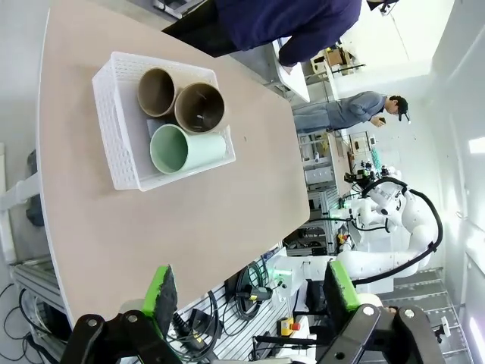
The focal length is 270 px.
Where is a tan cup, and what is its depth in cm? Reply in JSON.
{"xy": [199, 102], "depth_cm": 49.1}
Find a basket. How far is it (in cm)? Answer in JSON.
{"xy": [125, 134], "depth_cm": 41.4}
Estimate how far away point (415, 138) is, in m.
4.250
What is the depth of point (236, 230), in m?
0.855
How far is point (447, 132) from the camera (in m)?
3.582
